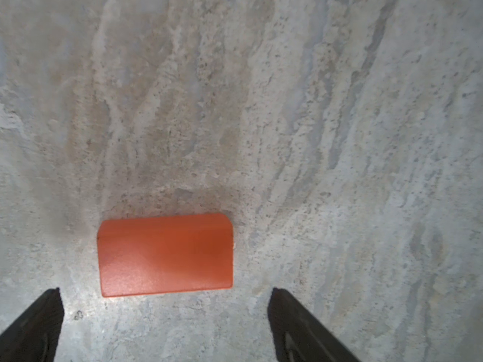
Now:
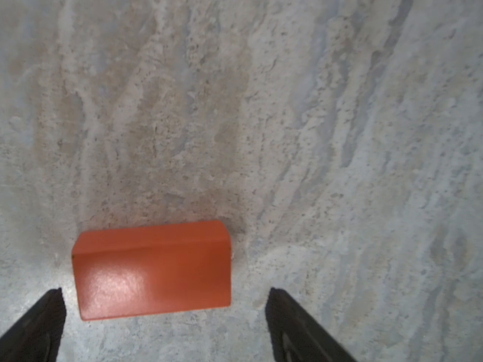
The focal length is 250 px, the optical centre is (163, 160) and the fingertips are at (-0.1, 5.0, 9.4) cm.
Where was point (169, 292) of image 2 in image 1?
[178, 275]
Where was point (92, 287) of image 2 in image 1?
[112, 267]
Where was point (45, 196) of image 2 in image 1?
[73, 188]
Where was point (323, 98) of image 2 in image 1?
[311, 109]
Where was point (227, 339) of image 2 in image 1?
[229, 324]
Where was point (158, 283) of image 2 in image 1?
[168, 266]
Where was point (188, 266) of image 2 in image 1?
[196, 251]
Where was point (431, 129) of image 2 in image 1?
[405, 137]
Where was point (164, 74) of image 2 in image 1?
[178, 87]
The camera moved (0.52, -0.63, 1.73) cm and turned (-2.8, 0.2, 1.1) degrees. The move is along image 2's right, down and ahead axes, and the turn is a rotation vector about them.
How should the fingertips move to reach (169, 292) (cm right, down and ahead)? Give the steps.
In image 1: (178, 275)
Lens distortion: small
Corrected for the turn = (178, 275) rotated by (2.8, -0.2, -1.1) degrees = (179, 260)
Parallax in y = 260 - 292 = -32 px
Pixels from centre = 260 - 160 = 100 px
Depth = (focal length · move down - pixels from centre · move ahead) / parallax = (250 · (-0.63) - 100 · 1.73) / (-32) = (-157.5 - 173) / (-32) = -330.5 / (-32) = 10.3 cm
Right of the camera ≈ 0.3 cm
Down from the camera ≈ 5.0 cm
Offset = (right, down, depth) - fingertips = (0.3, 5.0, 10.3) - (-0.1, 5.0, 9.4) = (0.4, 0.0, 0.9) cm
Would the fingertips close on that exact spot? maybe
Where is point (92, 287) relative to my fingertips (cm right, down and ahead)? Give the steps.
In image 1: (112, 267)
Lens distortion: small
Corrected for the turn = (112, 267) rotated by (2.8, -0.2, -1.1) degrees = (114, 254)
Parallax in y = 254 - 287 = -33 px
Pixels from centre = 254 - 160 = 94 px
Depth = (focal length · move down - pixels from centre · move ahead) / parallax = (250 · (-0.63) - 94 · 1.73) / (-33) = (-157.5 - 162.62) / (-33) = -320.12 / (-33) = 9.7 cm
Right of the camera ≈ -2.7 cm
Down from the camera ≈ 4.6 cm
Offset = (right, down, depth) - fingertips = (-2.7, 4.6, 9.7) - (-0.1, 5.0, 9.4) = (-2.6, -0.4, 0.3) cm
Would the fingertips close on that exact spot? maybe
